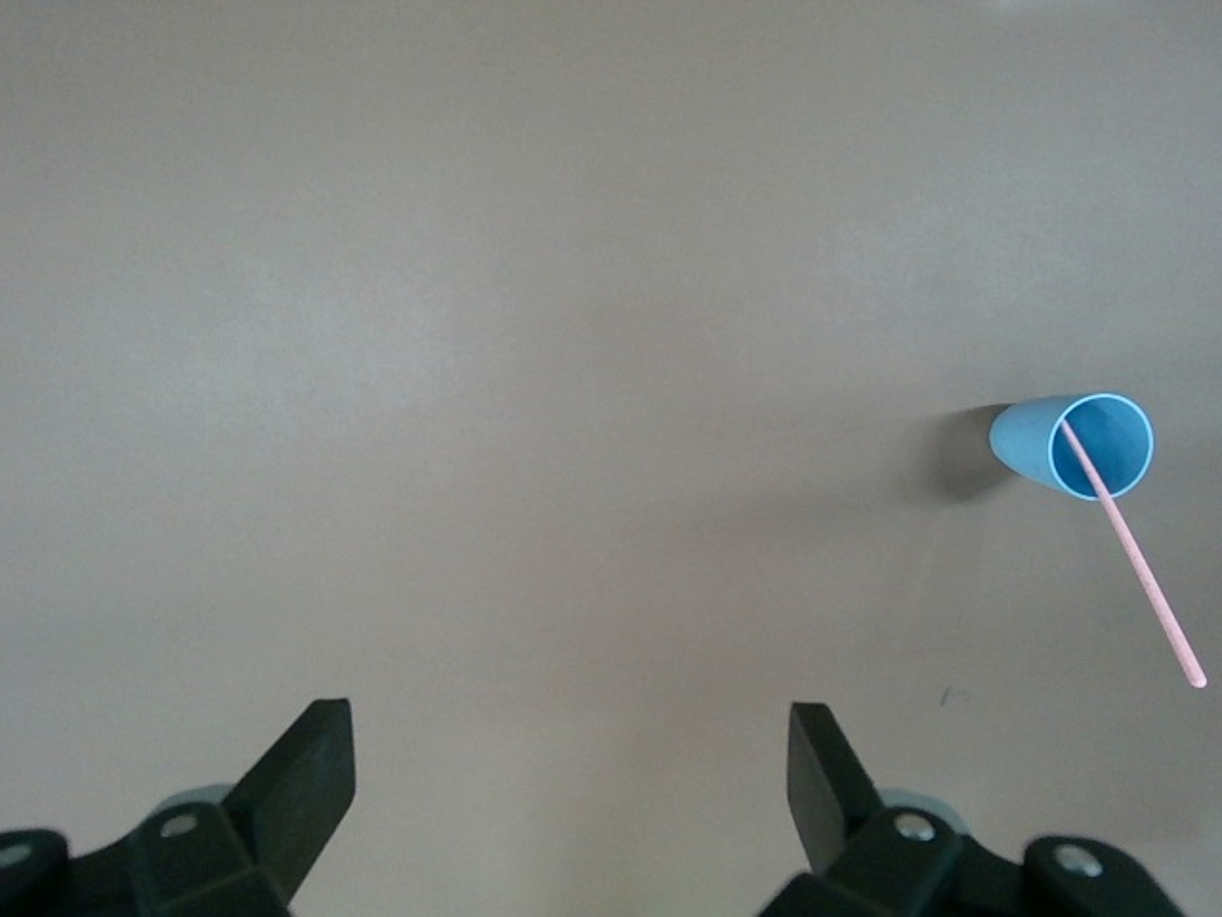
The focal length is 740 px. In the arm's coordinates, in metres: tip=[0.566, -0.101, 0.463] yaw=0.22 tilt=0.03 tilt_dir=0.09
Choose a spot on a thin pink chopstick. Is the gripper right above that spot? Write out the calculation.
Thin pink chopstick: at (1194, 673)
Going straight down, the gripper lands at: (587, 491)
Offset right in the picture ≈ 0.351 m
Offset up in the picture ≈ -0.090 m
Picture right, in the arm's axes = (cos(yaw), sin(yaw)) = (cos(0.22), sin(0.22)) = (0.976, 0.218)
Picture up, in the arm's axes = (-sin(yaw), cos(yaw)) = (-0.218, 0.976)
Move = offset right × picture right + offset up × picture up = 0.351 × (0.976, 0.218) + (-0.090) × (-0.218, 0.976) = (0.362, -0.011) m
Goal = tip + move = (0.566, -0.101) + (0.362, -0.011) = (0.928, -0.112) m
Distance to move = √(0.362² + (-0.011)²) = 0.362 m
Lined up (within 0.02 m)? 0.362 ≥ 0.02, so no
